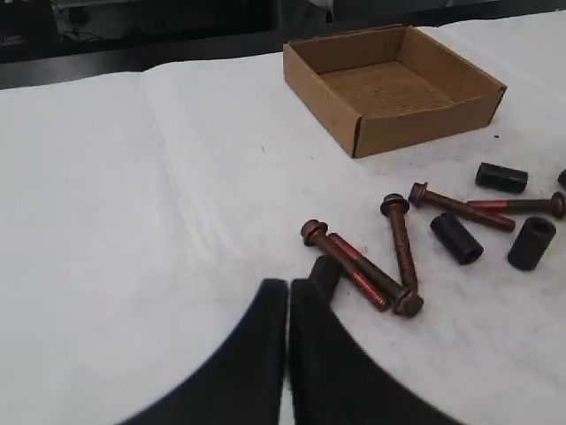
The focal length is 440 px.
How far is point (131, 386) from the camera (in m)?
0.214
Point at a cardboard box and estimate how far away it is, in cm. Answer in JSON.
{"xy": [386, 88], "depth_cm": 45.3}
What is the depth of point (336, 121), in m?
0.368
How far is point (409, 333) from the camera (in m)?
0.241
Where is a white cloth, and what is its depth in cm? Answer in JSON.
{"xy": [160, 189], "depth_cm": 32.3}
